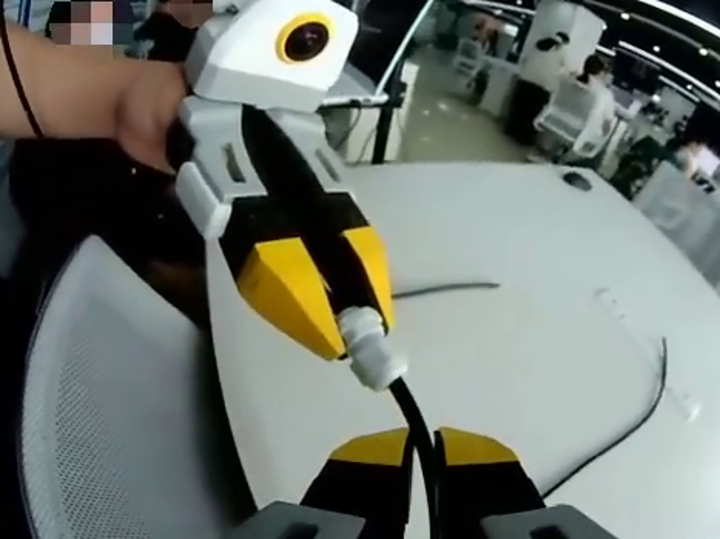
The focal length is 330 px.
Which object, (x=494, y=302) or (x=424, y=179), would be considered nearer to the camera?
(x=494, y=302)

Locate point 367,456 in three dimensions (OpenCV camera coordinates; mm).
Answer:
(0, 53, 82)

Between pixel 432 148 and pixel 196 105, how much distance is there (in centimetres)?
267.9

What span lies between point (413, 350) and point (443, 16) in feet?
17.827

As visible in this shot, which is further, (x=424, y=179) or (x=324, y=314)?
(x=424, y=179)

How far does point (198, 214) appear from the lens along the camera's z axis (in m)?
0.120

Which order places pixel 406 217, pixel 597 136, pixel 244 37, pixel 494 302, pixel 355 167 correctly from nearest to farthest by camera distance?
pixel 244 37, pixel 494 302, pixel 406 217, pixel 355 167, pixel 597 136

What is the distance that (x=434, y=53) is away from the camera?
13.260 ft

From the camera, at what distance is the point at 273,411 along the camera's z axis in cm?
29.7

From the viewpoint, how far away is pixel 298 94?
159mm

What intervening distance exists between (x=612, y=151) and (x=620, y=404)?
352.0 centimetres

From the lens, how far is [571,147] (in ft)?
6.892

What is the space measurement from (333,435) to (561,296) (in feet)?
1.331

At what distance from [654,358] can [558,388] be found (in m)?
0.247

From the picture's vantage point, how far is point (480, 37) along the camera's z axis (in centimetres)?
376.3

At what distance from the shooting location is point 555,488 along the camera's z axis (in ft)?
0.788

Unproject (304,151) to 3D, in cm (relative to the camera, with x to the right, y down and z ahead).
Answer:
(-3.0, -6.1, 16.1)

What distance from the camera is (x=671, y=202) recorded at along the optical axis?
68.1 cm

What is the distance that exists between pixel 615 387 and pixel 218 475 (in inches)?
19.91

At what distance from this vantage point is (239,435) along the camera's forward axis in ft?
0.902

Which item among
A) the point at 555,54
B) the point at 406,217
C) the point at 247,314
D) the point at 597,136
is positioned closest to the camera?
the point at 247,314

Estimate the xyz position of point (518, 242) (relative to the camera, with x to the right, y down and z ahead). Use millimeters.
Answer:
(285, -50, 539)

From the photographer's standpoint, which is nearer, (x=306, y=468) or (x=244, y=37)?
(x=244, y=37)
